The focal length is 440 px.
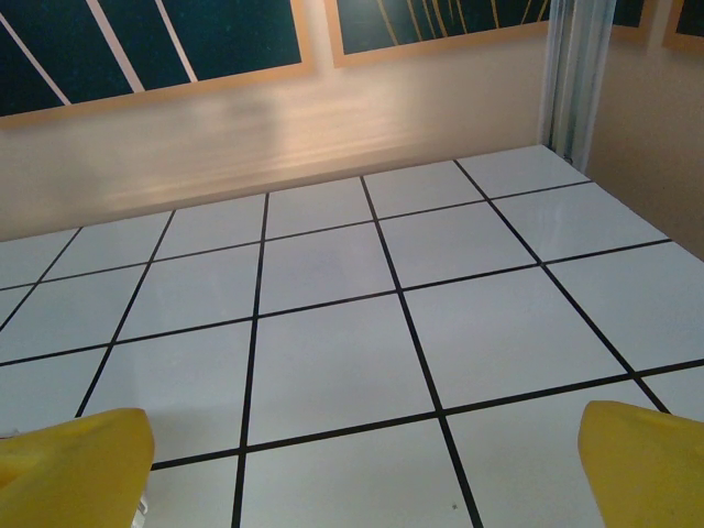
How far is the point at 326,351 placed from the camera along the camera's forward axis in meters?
0.262

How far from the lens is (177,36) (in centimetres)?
40.7

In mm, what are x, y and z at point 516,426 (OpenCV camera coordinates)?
(78, 75, 206)

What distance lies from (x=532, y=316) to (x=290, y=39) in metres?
0.341

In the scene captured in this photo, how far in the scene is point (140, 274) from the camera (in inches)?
14.27

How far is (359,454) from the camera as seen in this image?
8.04 inches

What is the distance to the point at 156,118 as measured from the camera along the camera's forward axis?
442mm

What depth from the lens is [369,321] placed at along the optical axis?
0.913ft

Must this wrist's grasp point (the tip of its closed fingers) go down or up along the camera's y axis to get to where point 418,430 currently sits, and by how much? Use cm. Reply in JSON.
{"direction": "down", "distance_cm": 4.4}

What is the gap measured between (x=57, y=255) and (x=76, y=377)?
0.633 ft

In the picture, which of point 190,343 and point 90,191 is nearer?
point 190,343

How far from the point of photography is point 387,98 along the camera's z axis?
454 mm

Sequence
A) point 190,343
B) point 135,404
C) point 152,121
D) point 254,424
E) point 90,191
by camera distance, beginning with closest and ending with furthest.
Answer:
point 254,424 → point 135,404 → point 190,343 → point 152,121 → point 90,191

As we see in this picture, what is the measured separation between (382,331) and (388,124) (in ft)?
0.916

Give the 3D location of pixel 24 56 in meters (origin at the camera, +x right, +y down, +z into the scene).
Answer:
(-0.304, -0.197, 0.401)

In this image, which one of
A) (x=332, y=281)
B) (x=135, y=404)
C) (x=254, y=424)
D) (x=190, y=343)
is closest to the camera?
(x=254, y=424)

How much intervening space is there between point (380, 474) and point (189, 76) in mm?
404

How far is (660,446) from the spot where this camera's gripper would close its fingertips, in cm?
5.4

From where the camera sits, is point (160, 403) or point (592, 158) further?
point (592, 158)

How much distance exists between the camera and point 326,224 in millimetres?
387

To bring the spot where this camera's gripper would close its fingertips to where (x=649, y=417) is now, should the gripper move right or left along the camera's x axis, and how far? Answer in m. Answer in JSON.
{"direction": "right", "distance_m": 0.053}

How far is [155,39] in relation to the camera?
406mm

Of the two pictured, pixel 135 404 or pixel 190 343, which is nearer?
pixel 135 404

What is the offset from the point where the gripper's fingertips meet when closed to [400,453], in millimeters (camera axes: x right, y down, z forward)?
(21, 52, 109)

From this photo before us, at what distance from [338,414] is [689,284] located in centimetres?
22.9

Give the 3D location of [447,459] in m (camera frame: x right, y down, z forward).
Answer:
(0.044, 0.087, 0.197)

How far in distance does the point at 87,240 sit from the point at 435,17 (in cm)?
40.7
